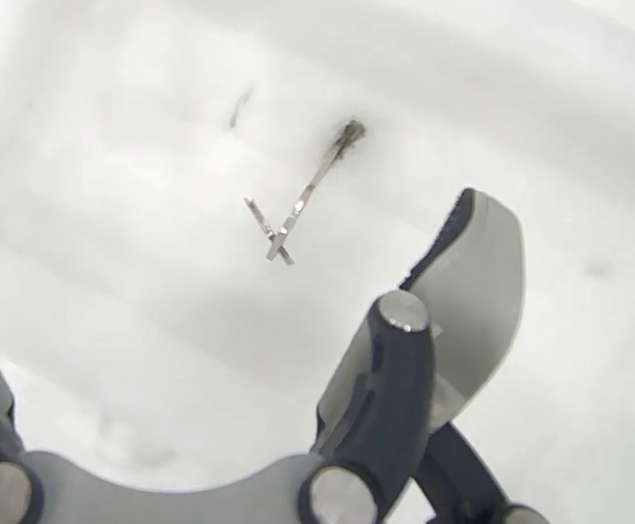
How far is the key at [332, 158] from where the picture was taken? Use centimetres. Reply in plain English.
The key at [332, 158] lies at roughly 15 cm from the camera.
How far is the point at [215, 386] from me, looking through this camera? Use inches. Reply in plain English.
The camera is separated from the point at [215, 386] by 8 in.
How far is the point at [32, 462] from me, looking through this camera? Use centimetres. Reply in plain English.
The camera is separated from the point at [32, 462] by 6 cm.
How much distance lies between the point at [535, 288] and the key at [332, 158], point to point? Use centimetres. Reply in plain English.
A straight line from the point at [535, 288] to the key at [332, 158] would be 9 cm long.
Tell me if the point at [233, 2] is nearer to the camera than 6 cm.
no
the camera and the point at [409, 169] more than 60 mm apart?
yes
